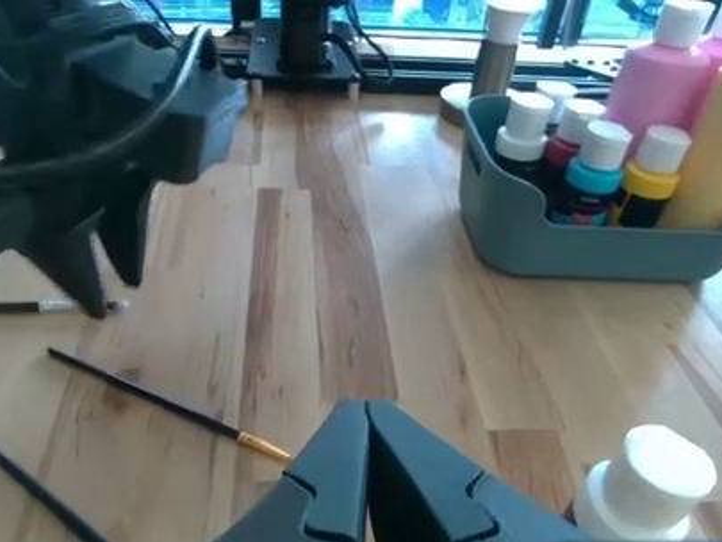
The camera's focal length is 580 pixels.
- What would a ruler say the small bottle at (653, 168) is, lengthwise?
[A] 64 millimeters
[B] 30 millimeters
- [A]
